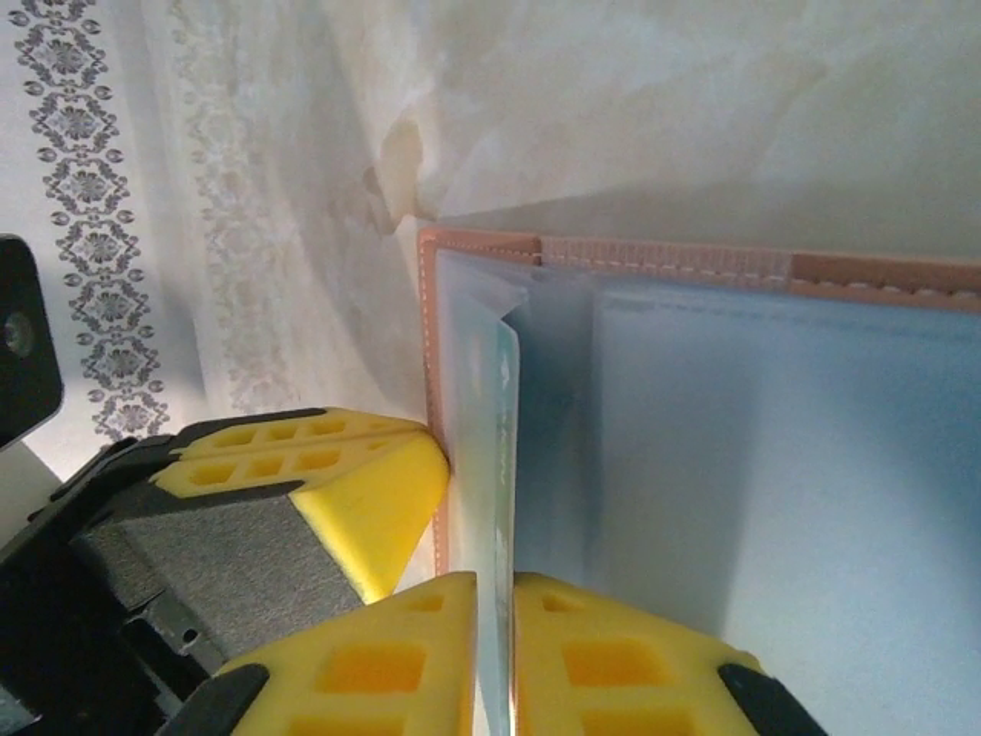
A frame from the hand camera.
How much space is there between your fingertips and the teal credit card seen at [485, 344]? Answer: Approximately 54 millimeters
